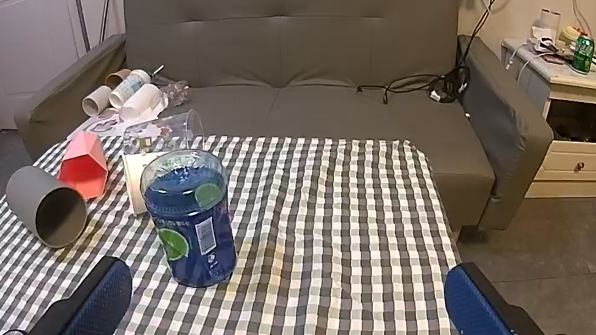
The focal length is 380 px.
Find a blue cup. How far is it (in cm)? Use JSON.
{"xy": [183, 187], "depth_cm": 28.7}
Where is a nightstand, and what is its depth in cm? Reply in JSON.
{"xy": [590, 110], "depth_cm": 115.5}
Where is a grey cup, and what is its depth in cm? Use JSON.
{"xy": [37, 201], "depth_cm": 32.3}
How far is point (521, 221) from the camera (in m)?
1.05
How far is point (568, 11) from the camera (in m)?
1.08
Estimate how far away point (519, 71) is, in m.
1.07
